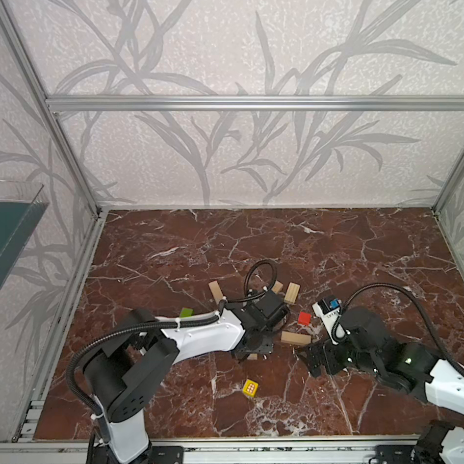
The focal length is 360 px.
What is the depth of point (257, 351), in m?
0.82
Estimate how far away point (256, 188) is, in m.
1.23
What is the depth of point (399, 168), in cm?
117.5
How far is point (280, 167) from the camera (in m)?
1.17
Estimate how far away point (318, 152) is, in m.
1.13
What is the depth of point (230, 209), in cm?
124.7
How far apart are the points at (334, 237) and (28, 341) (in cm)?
91.4
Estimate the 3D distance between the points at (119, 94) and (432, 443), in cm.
106.4
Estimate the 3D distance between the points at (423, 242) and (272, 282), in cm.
64.1
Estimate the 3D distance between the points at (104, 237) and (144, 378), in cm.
80.5
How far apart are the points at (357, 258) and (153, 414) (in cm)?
71.2
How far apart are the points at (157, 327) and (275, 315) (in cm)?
29.8
